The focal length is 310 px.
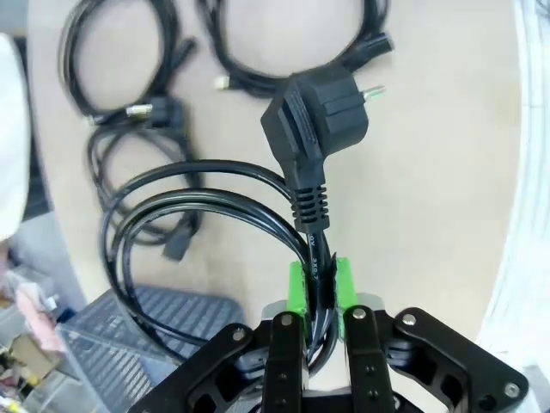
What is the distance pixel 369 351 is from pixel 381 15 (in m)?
0.253

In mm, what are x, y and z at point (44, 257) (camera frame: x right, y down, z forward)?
(-1751, 350, 1876)

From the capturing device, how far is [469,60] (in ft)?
0.722

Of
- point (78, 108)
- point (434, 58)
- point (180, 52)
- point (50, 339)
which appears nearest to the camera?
point (434, 58)

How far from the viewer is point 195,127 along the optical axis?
0.299 metres

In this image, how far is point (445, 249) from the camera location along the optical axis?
0.956 feet

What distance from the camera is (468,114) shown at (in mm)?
239

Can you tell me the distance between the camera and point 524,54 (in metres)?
0.202

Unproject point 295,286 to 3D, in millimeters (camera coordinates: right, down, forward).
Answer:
(8, 32, 130)

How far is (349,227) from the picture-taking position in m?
0.305

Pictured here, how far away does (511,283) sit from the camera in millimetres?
296

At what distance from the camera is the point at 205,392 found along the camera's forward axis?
84mm

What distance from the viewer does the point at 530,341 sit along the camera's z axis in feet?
1.090

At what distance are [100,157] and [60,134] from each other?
8.1 centimetres

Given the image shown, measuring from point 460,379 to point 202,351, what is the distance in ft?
0.275

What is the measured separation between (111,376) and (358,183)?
445 mm

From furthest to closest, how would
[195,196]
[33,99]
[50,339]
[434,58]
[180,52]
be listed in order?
[50,339]
[33,99]
[180,52]
[434,58]
[195,196]

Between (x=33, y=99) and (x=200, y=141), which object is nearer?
(x=200, y=141)

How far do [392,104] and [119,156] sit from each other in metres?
0.299

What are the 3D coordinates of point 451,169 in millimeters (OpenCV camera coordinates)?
(166, -39, 262)

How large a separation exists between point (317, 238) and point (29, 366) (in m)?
3.479

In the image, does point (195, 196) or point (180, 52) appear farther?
point (180, 52)
